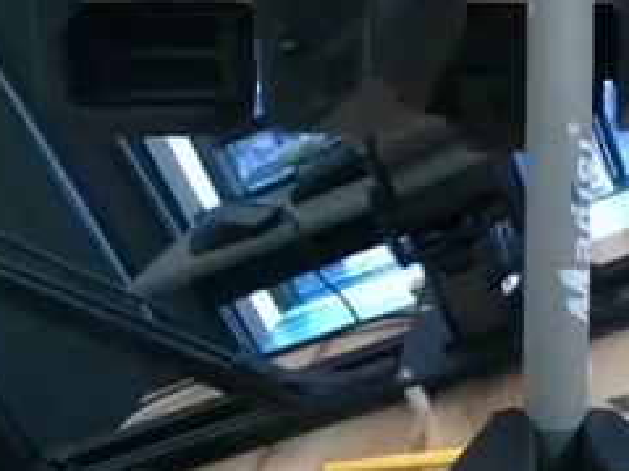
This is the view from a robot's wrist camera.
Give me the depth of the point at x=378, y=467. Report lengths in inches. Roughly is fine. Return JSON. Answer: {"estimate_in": 19}
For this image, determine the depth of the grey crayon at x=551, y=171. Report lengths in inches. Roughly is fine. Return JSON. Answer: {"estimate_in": 4}
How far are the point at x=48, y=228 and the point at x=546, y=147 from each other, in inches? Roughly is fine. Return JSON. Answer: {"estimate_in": 130}
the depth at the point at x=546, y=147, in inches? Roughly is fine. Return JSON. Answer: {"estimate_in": 4}
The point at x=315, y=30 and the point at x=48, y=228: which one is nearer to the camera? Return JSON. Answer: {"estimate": "point at x=315, y=30"}
